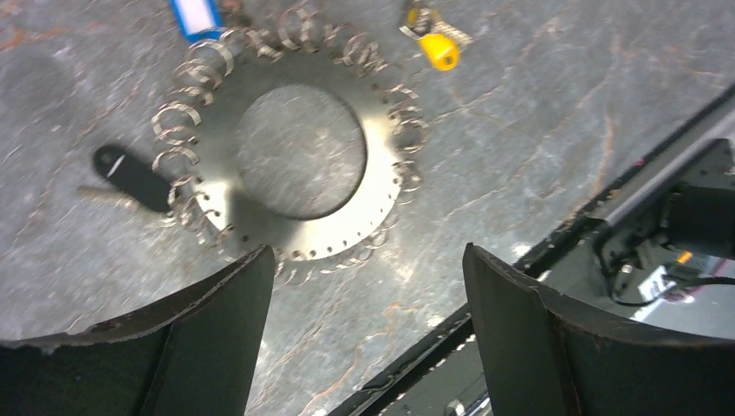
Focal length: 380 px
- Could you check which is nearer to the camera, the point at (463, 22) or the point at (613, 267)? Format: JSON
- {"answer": "point at (463, 22)"}
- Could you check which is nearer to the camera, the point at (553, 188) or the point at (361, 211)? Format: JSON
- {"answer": "point at (361, 211)"}
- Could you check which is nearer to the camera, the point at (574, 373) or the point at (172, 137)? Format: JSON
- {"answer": "point at (574, 373)"}
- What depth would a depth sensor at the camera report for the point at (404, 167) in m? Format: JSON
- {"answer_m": 0.269}
